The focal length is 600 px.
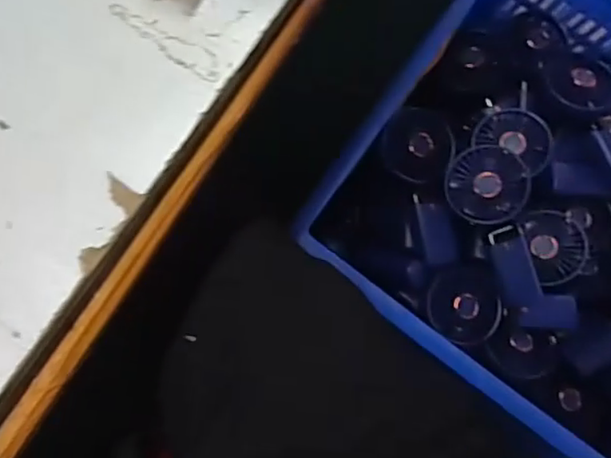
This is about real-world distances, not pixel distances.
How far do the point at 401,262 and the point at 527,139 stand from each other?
0.216 metres

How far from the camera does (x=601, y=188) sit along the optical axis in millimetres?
751

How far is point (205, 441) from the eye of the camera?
0.443 meters

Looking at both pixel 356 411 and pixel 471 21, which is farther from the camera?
pixel 471 21

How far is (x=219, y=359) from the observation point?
45.5 cm

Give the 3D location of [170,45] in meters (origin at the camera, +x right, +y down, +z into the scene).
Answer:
(-0.072, -0.098, 0.314)

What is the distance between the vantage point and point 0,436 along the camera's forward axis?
302 mm

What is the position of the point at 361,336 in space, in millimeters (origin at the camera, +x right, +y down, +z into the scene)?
(43, 84, 474)

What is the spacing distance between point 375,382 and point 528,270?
1.057ft

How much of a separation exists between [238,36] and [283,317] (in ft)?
0.757

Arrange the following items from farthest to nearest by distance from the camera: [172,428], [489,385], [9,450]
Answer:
[489,385]
[172,428]
[9,450]

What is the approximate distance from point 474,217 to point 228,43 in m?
0.470

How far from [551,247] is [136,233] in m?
0.557

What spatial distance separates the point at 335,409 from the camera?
458 mm

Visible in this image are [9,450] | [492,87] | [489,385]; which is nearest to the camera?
[9,450]

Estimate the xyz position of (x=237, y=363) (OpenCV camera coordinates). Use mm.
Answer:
(-53, 103, 456)

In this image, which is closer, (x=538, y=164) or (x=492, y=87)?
(x=538, y=164)

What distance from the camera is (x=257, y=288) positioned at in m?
0.468

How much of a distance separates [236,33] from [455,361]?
1.563ft

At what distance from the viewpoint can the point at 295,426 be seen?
1.478ft

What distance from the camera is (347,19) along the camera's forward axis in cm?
84.3

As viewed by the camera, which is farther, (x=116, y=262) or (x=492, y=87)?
(x=492, y=87)

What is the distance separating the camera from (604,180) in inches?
29.50
